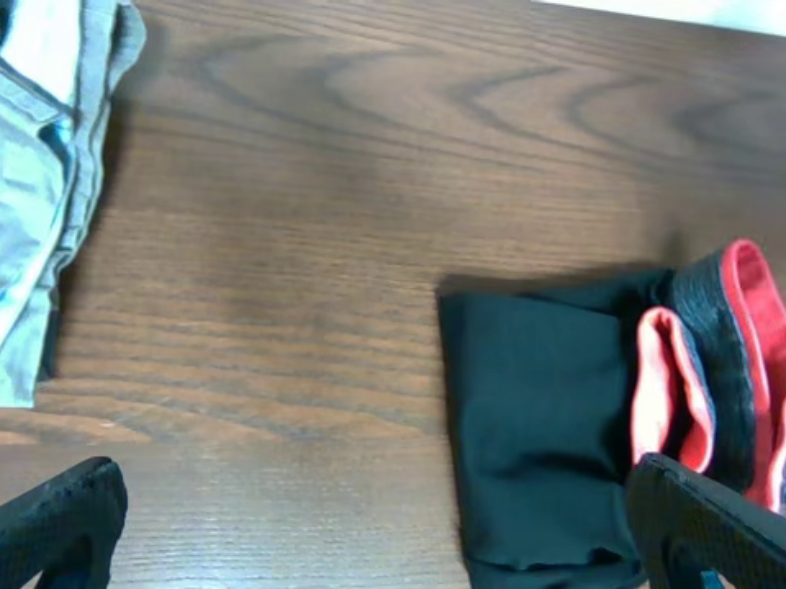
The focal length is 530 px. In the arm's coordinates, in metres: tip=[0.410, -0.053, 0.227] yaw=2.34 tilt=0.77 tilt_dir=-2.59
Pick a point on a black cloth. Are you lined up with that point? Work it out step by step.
Black cloth: pixel (539, 346)
Where the gripper would land if lowered vertically: (292, 460)
Offset right in the image ≈ 0.146 m
Offset up in the image ≈ 0.070 m
Image right, in the arm's axes = (cos(yaw), sin(yaw)) = (cos(2.34), sin(2.34)) = (-0.696, 0.718)
Image up, in the arm's axes = (-sin(yaw), cos(yaw)) = (-0.718, -0.696)
Move = offset right × image right + offset up × image up = 0.146 × (-0.696, 0.718) + 0.070 × (-0.718, -0.696) = (-0.152, 0.056) m
Target = tip + move = (0.410, -0.053) + (-0.152, 0.056) = (0.258, 0.003) m
Length of the move = √((-0.152)² + 0.056²) = 0.162 m
Lined up (within 0.02 m)? 0.162 ≥ 0.02, so no
